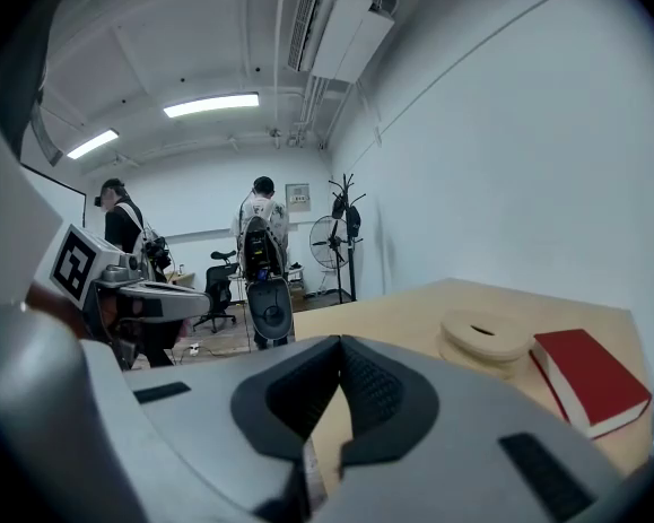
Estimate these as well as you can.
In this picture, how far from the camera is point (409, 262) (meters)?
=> 1.4
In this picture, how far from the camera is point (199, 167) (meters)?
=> 2.6
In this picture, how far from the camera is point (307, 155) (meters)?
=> 3.0
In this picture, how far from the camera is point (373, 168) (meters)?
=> 1.7
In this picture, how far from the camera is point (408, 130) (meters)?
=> 1.1
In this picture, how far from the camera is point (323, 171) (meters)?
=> 3.2
